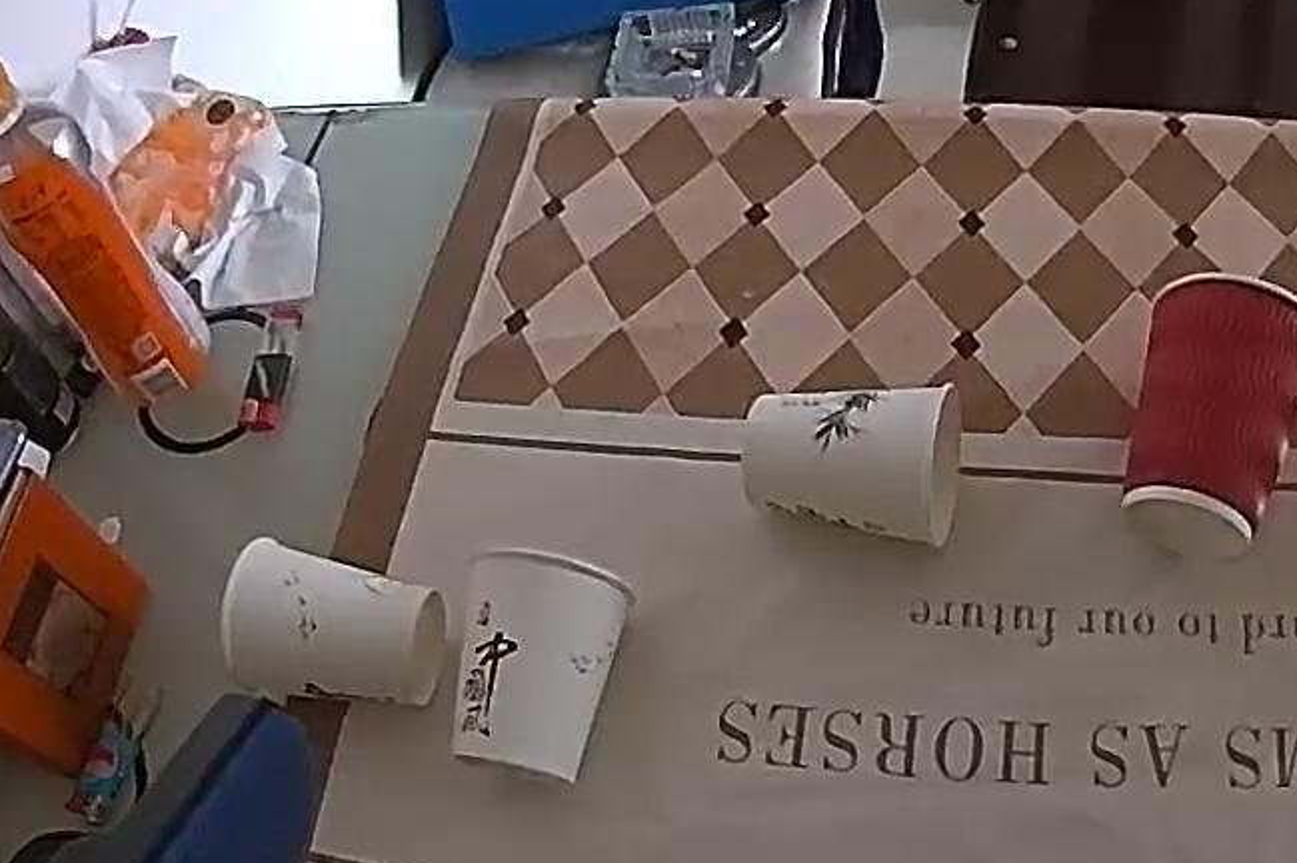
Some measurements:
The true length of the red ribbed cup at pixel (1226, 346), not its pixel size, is thirteen centimetres.
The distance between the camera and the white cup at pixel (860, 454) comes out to fifty-three centimetres.
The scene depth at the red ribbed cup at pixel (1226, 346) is fifty-three centimetres.
